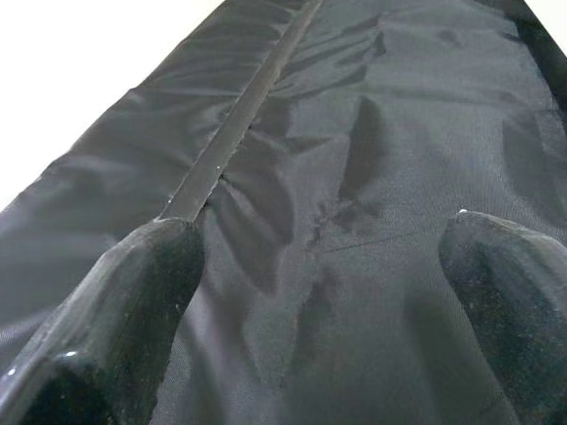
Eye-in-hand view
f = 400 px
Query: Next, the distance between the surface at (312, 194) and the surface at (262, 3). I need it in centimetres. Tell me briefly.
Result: 33.8 centimeters or so.
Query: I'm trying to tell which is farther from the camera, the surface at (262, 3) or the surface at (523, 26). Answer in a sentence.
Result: It would be the surface at (262, 3).
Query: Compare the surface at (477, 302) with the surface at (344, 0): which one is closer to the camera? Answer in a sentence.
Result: It looks like the surface at (477, 302) is nearer.
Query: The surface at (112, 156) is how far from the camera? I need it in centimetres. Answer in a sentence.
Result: The depth is 25.1 centimeters.
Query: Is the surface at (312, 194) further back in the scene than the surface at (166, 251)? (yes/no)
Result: yes
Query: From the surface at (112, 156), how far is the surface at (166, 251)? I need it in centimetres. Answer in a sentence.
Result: It comes to 19.6 centimeters.
